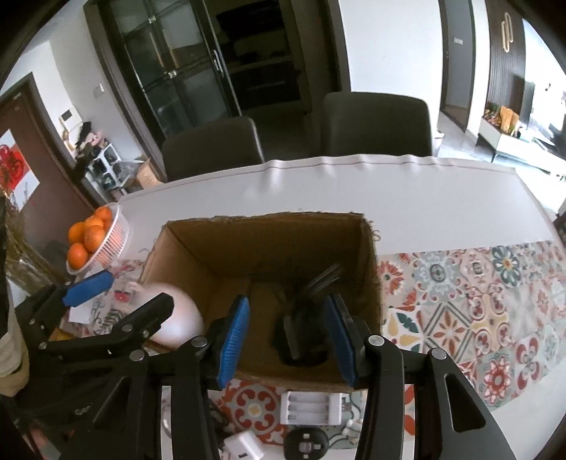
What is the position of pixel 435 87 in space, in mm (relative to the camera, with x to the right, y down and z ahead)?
(920, -957, 836)

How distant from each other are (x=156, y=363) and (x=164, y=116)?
5.904 ft

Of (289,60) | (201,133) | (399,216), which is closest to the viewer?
(399,216)

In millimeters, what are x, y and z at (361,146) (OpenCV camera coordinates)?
(243, -314, 628)

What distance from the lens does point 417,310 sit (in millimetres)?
264

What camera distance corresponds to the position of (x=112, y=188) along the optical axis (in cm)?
139.9

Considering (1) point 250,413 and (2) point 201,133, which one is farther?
(2) point 201,133

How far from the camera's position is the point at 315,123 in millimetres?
1407

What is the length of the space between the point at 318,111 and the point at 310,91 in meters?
0.168

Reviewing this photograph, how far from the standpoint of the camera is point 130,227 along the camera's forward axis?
0.530 meters

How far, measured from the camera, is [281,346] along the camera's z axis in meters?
0.265

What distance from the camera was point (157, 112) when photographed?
1225 millimetres

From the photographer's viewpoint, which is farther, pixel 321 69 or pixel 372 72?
pixel 321 69

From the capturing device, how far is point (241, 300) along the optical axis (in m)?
0.108

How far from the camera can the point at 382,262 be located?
1.059ft

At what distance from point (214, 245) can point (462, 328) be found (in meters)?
0.372

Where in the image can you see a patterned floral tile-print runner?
(478,301)

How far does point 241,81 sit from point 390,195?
3101 mm
